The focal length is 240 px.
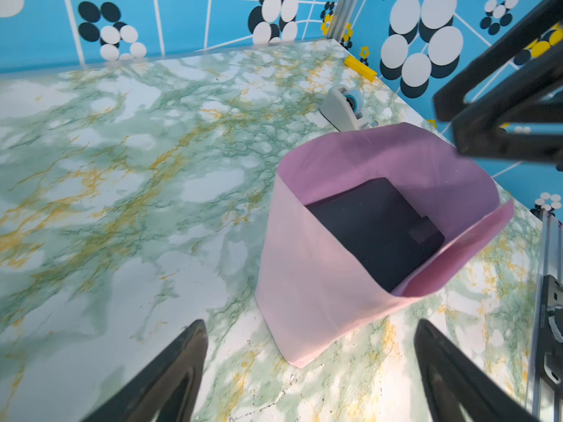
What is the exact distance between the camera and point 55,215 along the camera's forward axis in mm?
263

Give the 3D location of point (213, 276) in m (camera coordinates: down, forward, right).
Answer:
(0.065, 0.271, -0.071)

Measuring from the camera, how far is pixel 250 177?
346 mm

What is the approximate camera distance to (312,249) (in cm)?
12.1

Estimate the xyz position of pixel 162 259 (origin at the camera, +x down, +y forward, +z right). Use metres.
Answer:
(0.047, 0.266, -0.122)

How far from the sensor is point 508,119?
0.076 meters

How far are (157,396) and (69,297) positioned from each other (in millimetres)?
223

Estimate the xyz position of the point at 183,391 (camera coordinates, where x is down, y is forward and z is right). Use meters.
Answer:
(0.057, 0.087, -0.032)

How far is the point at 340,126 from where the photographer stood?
443 mm

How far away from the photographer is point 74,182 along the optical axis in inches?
11.13

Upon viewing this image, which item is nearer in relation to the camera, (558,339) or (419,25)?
(558,339)

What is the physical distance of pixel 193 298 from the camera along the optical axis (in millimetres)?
255

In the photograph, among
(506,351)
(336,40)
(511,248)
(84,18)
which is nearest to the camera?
(506,351)

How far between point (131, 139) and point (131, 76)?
4.91 inches

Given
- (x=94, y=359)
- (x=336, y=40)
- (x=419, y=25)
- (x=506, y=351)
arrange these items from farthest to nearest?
(x=336, y=40), (x=419, y=25), (x=506, y=351), (x=94, y=359)

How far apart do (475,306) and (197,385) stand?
1.334 ft

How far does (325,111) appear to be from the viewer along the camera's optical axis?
0.452 m

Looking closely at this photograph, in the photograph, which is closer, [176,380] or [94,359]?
[176,380]

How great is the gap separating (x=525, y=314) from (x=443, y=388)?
0.441 meters

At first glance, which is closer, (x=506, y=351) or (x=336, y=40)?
(x=506, y=351)

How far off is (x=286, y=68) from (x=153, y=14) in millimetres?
252

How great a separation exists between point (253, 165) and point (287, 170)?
0.743ft

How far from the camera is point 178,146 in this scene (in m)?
0.341
